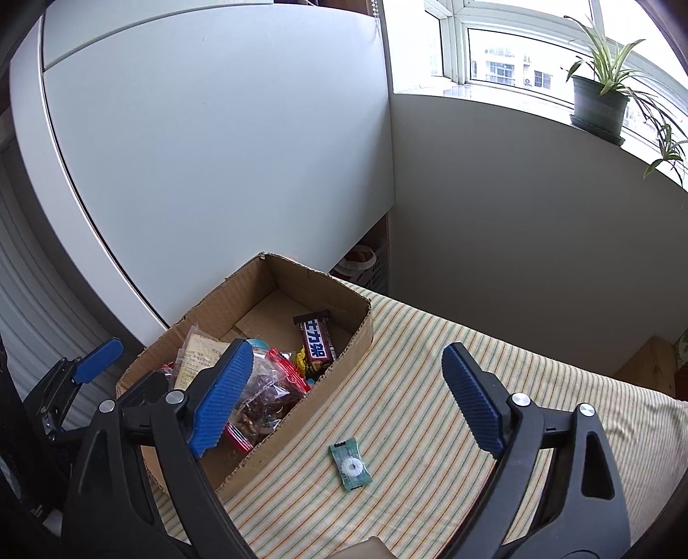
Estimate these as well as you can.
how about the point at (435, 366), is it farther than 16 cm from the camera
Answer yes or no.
yes
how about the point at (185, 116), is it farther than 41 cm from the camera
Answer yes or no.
no
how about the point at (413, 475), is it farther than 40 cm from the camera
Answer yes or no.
no
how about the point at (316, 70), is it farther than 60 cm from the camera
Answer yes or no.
no
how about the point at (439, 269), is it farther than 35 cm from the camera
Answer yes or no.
yes
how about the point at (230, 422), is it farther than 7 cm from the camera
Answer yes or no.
yes
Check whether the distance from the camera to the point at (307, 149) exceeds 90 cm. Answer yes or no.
no
